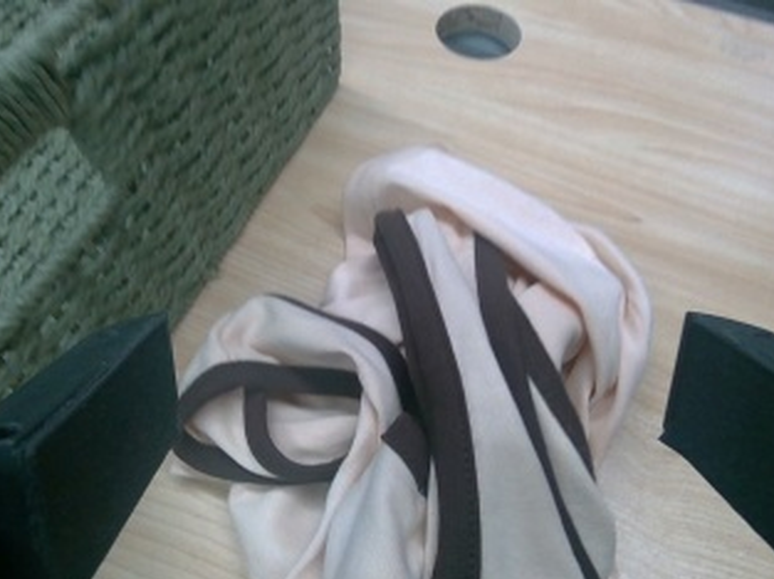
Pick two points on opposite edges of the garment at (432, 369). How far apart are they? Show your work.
Real size ≈ 14.8 cm
Opposite edges: (189, 369), (641, 369)
Size in pixels = 641 - 189 = 452 px
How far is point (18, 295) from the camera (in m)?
0.141
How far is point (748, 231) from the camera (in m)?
0.250
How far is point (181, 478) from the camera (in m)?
0.193
